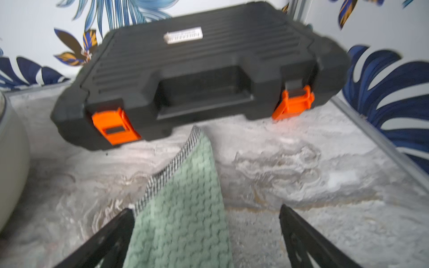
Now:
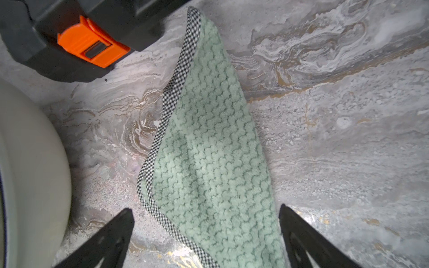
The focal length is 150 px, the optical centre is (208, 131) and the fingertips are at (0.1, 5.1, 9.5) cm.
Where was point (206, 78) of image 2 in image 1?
[193, 176]
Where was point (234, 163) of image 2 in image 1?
out of view
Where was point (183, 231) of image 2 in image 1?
out of view
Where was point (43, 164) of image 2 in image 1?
out of view
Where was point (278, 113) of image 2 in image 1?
[254, 230]
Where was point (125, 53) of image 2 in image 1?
[135, 139]
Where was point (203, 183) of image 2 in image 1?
out of view
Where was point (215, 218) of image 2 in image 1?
out of view
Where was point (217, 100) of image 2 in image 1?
[198, 199]
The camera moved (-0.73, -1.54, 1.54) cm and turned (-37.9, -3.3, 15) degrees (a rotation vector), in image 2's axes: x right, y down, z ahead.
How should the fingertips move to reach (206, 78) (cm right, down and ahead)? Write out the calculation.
Same point in image 1: (193, 176)
Lens distortion: small
Without the rotation = (193, 176) rotated by (37.9, 3.3, -15) degrees = (200, 75)
Shift in x = 200 − 206 = -6 px, too small to triangulate
Depth ≈ 14.7 cm
Right of the camera ≈ -0.1 cm
Down from the camera ≈ -4.8 cm
From the fingertips = (right, down, depth) − fingertips = (-0.1, -4.8, 14.7) − (0.1, 5.1, 9.5) = (-0.2, -9.9, 5.2) cm
Between the fingers? no
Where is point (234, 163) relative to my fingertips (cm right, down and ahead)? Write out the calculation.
Same point in image 1: out of view, so can't triangulate
Depth ≈ 14.1 cm
Right of the camera ≈ 2.5 cm
Down from the camera ≈ 2.8 cm
From the fingertips = (right, down, depth) − fingertips = (2.5, 2.8, 14.1) − (0.1, 5.1, 9.5) = (2.4, -2.3, 4.6) cm
Between the fingers? no
